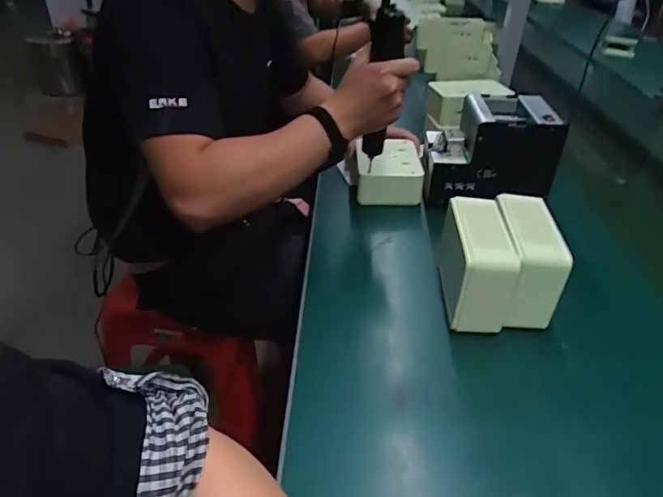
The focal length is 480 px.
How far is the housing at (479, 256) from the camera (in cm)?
57.9
